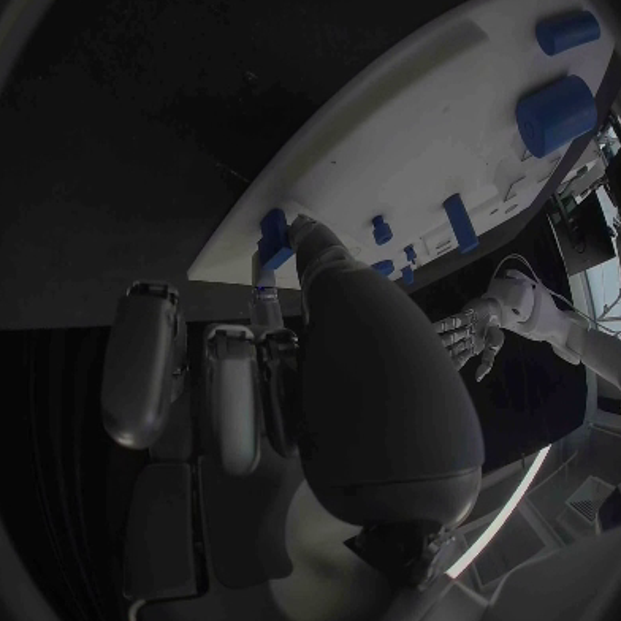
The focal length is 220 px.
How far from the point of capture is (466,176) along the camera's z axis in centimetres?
12.1

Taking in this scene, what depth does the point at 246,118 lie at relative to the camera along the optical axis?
7.6 centimetres

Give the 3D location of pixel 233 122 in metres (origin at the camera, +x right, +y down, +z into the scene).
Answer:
(-0.034, -0.066, 0.075)

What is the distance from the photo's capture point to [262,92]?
0.068 meters

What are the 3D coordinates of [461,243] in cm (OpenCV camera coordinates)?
(11.9, -4.2, 13.9)

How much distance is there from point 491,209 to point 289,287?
277 mm

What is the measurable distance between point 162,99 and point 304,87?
58 millimetres

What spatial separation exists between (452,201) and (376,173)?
0.293 feet

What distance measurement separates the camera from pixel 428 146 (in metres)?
0.089

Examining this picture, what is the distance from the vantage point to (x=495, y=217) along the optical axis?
23.6 cm

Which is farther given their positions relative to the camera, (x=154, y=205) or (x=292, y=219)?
(x=292, y=219)

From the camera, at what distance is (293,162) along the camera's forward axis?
92mm

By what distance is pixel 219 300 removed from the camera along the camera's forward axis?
0.237 metres

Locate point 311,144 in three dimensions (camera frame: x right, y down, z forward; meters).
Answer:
(0.001, -0.061, 0.086)

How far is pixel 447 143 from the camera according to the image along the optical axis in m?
0.088

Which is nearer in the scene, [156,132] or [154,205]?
[156,132]

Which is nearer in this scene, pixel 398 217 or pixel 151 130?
pixel 151 130

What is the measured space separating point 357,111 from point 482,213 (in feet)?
0.792

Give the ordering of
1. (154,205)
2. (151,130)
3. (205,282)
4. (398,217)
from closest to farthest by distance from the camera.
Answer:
(151,130), (154,205), (398,217), (205,282)

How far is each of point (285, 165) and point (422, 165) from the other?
3.04 inches

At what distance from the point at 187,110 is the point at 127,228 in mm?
76

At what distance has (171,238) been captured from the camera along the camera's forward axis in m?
0.122

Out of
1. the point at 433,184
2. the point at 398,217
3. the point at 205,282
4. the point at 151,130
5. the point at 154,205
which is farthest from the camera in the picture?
the point at 205,282
